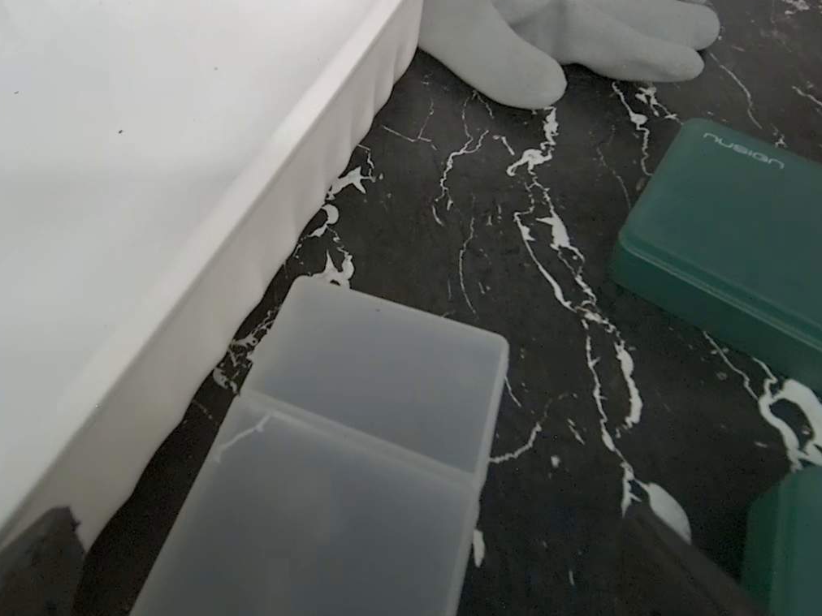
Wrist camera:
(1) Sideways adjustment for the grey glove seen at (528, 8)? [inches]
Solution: Right: 3.5 inches
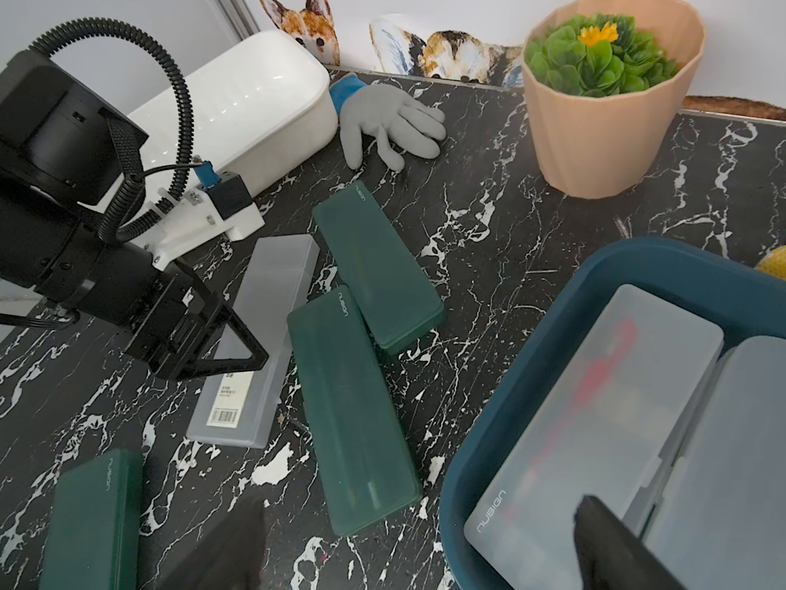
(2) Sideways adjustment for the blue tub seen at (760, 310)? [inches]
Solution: Right: 8.7 inches
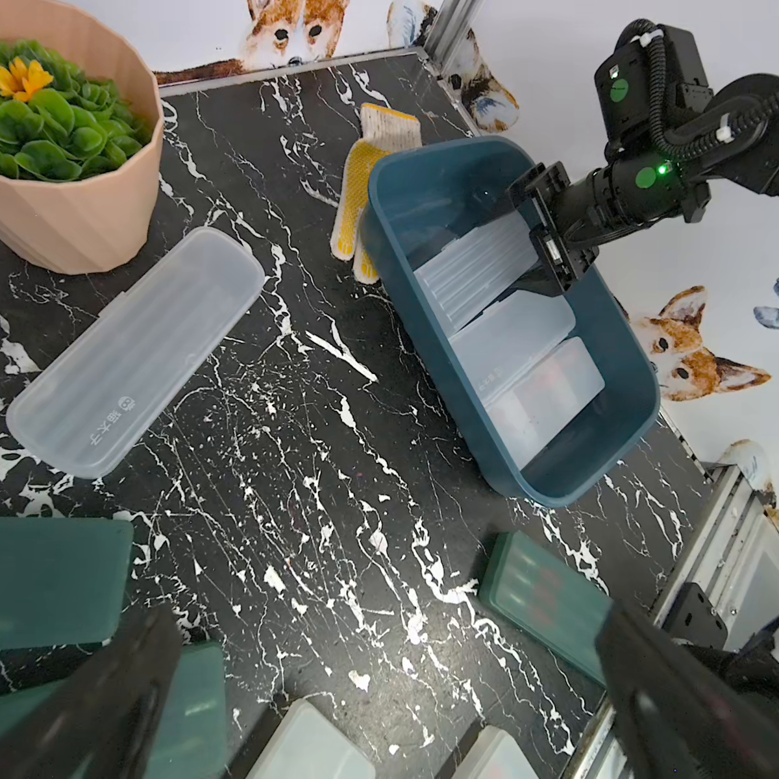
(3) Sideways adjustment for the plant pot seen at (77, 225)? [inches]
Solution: Left: 8.0 inches
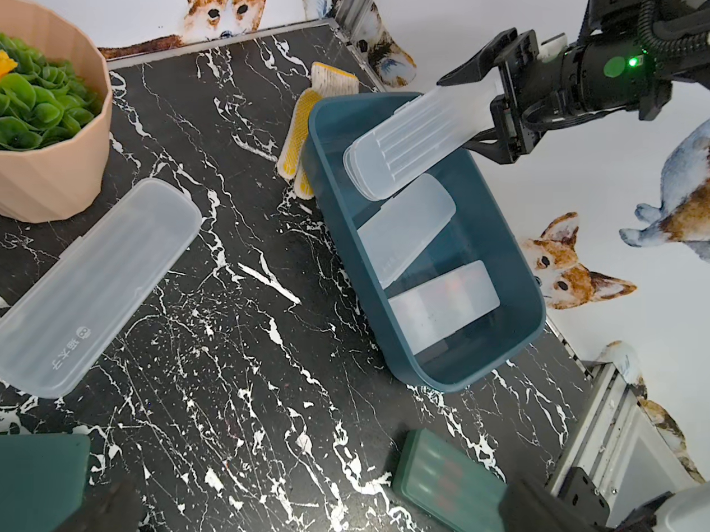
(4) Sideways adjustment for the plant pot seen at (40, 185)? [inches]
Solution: Left: 8.6 inches
